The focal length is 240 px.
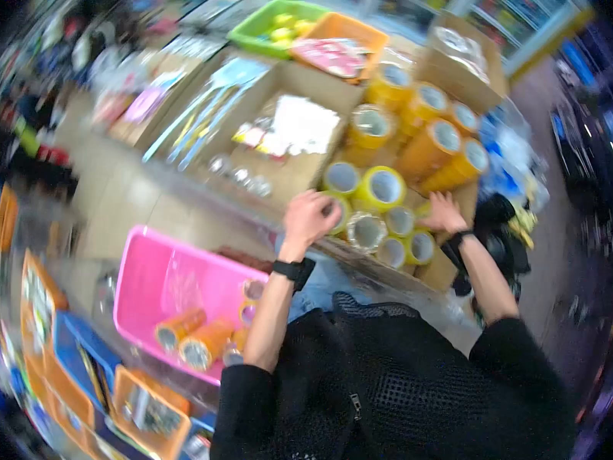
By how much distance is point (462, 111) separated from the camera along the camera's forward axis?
16.88 inches

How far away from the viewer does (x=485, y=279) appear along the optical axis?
299mm

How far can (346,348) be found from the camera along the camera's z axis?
33.5 cm

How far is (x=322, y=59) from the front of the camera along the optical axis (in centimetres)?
58.6

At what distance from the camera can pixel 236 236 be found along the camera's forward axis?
1.256m

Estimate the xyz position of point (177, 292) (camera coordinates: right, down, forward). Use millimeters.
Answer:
(-545, 263, 870)

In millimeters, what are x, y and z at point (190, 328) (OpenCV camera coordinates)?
(-390, 333, 680)

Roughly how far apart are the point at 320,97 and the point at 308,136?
0.132 m

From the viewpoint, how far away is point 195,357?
547 millimetres

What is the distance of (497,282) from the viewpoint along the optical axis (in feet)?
0.936

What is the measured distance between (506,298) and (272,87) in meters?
0.795

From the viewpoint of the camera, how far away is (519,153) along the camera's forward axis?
0.406 m

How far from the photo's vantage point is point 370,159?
2.099 ft

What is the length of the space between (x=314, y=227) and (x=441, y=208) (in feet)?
0.930

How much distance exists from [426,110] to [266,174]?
18.27 inches

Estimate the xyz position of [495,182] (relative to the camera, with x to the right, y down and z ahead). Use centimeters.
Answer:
(48.3, -12.1, 45.6)

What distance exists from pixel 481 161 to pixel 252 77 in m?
0.711

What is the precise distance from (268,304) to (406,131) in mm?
522
